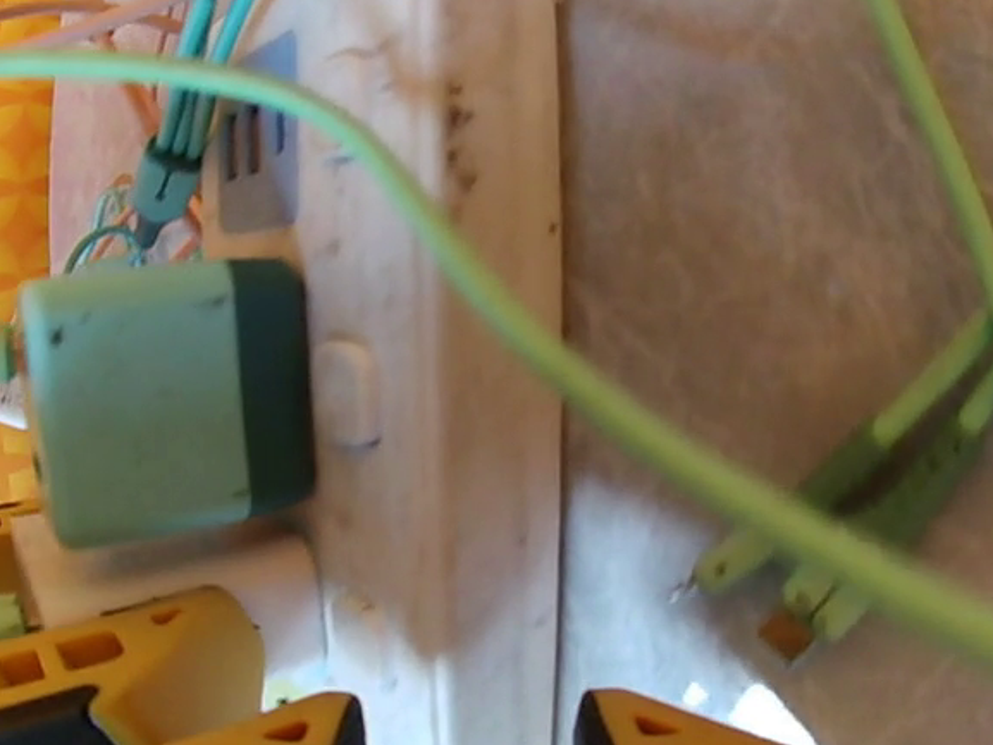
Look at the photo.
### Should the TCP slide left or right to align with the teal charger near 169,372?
left

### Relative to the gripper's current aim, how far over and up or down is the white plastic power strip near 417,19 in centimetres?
left: 0.9 cm, then up: 8.1 cm

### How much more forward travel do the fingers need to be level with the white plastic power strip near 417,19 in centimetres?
about 3.8 cm

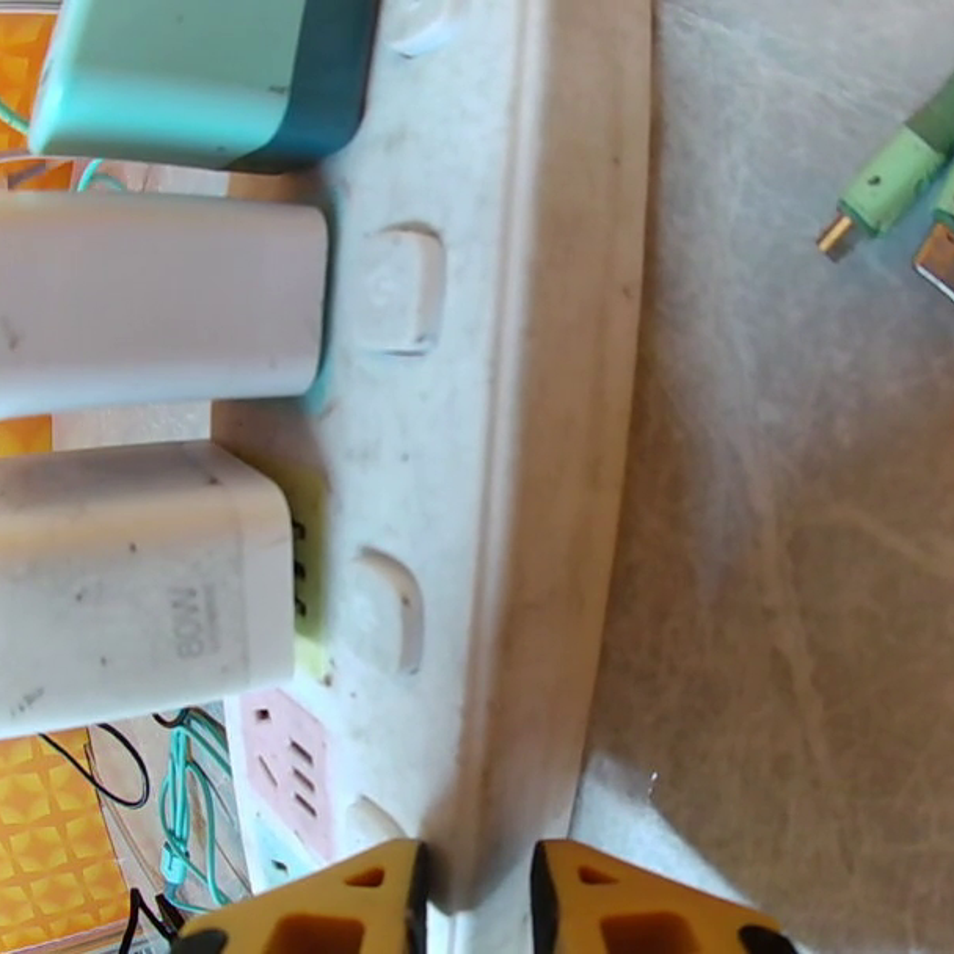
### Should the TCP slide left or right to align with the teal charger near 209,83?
left

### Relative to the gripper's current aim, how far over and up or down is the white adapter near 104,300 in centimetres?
left: 4.6 cm, then up: 7.7 cm

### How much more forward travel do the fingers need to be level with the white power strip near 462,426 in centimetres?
about 1.0 cm

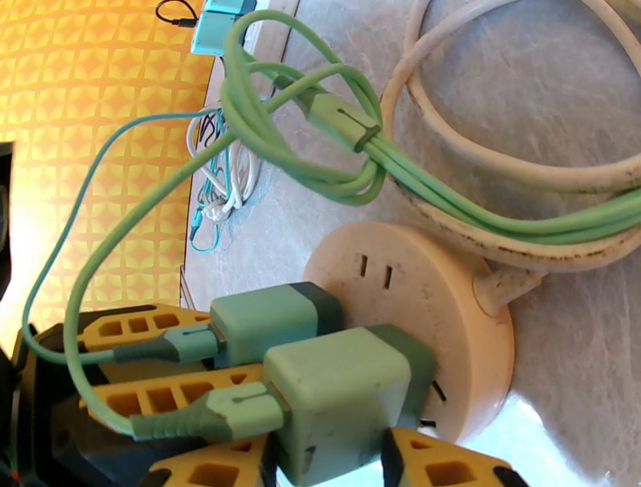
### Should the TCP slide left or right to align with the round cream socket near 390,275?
right

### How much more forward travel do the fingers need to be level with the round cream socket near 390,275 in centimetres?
about 4.1 cm

